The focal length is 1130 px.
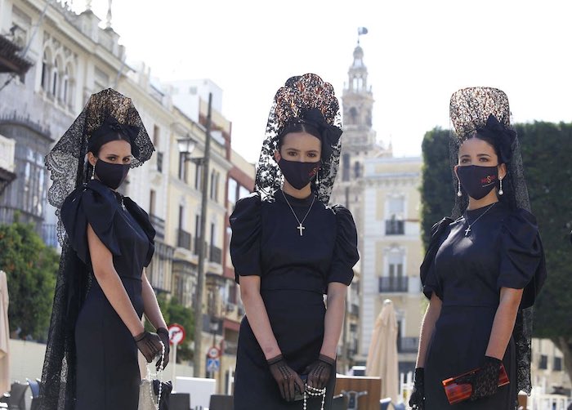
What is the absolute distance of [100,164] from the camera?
6.38m

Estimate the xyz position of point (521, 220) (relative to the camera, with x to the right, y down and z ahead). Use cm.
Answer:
(125, 8, 604)

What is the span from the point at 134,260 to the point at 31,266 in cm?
2489

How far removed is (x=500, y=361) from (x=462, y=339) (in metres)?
0.26

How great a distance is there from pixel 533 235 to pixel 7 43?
2492 cm

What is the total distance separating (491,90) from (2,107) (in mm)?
28480

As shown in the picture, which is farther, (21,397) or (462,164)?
(21,397)

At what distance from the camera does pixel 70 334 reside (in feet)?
20.1

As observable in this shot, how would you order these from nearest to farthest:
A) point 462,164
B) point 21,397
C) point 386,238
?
point 462,164
point 21,397
point 386,238

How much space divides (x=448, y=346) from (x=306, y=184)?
1.14 metres

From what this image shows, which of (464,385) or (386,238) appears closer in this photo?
(464,385)

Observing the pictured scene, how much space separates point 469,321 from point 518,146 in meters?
1.10

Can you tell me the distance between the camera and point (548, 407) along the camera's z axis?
27719 millimetres

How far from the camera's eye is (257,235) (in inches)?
222

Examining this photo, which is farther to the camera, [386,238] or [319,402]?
[386,238]

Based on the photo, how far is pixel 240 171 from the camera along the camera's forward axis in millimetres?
61469

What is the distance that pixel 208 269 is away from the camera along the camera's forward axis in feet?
181

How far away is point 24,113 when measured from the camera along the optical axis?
34.8m

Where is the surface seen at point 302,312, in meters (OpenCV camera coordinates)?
(0.08, 0.52, 5.48)

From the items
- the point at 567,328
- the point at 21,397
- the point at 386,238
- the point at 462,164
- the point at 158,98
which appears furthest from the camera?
the point at 386,238

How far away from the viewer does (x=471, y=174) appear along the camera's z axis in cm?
620

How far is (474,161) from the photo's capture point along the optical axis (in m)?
6.23

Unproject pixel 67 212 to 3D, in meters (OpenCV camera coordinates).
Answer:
(-1.19, 0.04, 6.18)
